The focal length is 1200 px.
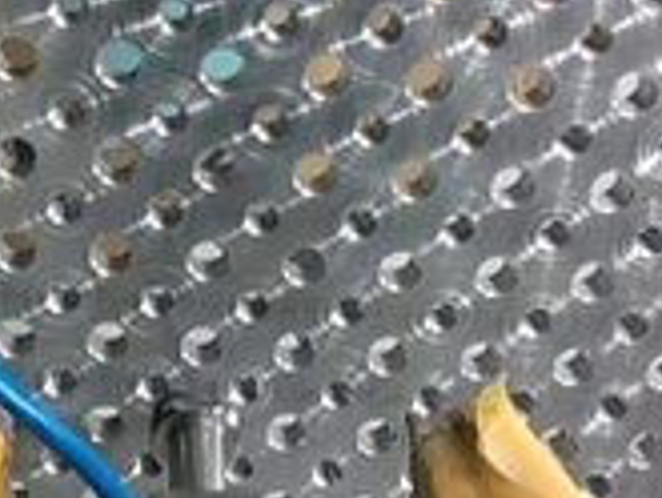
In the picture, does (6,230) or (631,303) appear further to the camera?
(631,303)

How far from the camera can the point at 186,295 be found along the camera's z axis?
0.251 meters

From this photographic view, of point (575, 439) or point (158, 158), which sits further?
point (575, 439)

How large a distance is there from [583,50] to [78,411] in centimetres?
12.9

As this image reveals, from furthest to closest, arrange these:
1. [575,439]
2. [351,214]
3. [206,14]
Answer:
[575,439] > [351,214] > [206,14]

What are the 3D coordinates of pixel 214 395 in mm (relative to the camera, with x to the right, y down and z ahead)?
(-25, 32, 262)

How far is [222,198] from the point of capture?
9.60 inches

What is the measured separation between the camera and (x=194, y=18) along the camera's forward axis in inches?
9.01

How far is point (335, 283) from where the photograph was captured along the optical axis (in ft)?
0.834

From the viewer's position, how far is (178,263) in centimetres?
24.8

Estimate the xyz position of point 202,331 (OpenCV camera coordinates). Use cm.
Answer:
(-2.8, 1.8, 25.8)

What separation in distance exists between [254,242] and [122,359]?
3.9cm

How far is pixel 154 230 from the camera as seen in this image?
0.801ft

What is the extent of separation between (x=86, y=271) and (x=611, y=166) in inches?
4.28

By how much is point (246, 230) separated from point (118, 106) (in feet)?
0.121

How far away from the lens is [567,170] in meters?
0.251

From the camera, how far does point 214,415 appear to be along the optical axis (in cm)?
26.1
